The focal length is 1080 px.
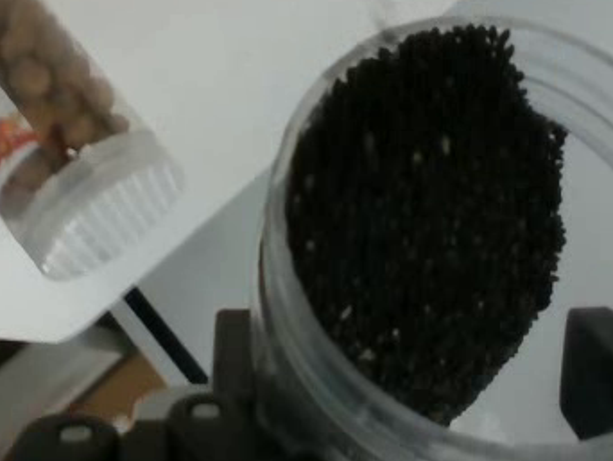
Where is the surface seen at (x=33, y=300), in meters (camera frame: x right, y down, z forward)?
(-0.195, 0.050, 0.763)

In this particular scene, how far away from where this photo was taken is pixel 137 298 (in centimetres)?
102.6

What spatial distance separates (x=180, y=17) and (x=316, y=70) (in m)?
0.229

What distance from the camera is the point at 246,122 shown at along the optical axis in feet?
2.545

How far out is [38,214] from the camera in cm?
37.0

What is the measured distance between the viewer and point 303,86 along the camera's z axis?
801mm

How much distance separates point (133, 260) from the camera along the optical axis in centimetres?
85.2

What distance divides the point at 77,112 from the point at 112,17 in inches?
6.31

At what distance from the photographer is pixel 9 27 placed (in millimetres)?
385

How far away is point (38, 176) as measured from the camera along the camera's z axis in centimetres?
36.9

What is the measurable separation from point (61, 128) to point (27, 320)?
44.4cm

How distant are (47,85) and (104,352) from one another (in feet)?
3.270

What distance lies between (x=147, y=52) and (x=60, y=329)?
34.2 centimetres

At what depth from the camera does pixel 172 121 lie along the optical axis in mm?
681

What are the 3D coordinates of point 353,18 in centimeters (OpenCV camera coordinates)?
(3.3, -14.8, 75.9)

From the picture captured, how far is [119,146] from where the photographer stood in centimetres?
37.3

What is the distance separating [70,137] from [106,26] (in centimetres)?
17.3

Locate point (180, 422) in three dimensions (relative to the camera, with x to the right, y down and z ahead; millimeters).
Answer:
(-16, 25, 140)
